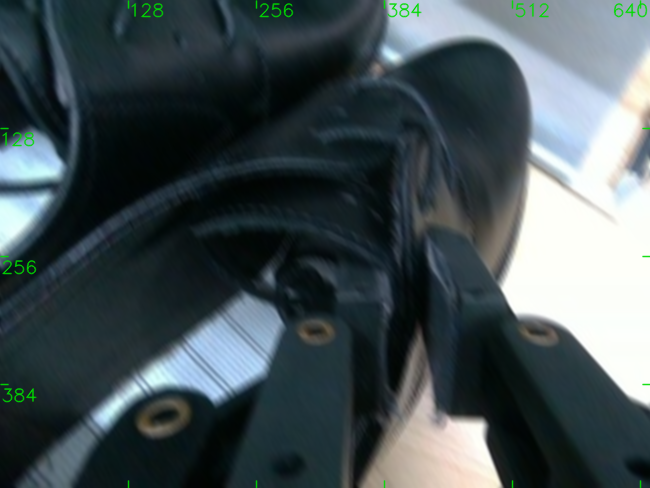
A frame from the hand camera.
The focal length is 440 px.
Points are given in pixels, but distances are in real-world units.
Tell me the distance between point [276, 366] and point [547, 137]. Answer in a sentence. Between point [276, 366] and point [547, 137], the distance is 22.9cm.
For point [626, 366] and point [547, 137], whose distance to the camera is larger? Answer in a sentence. As for point [626, 366] and point [547, 137], the farther away is point [547, 137].
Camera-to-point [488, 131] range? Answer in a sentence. Point [488, 131] has a depth from the camera of 17.3cm.
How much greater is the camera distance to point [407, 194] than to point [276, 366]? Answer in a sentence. The depth of point [407, 194] minus the depth of point [276, 366] comes out to 2.8cm.
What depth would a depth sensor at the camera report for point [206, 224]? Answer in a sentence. The distance between the lens and point [206, 224] is 9.9cm.
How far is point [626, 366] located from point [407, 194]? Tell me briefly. Straight-line distance, point [626, 366] to point [407, 194]: 16.7cm.
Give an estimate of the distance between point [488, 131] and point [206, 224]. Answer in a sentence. A string stretched from point [488, 131] to point [206, 224] would measure 12.5cm.
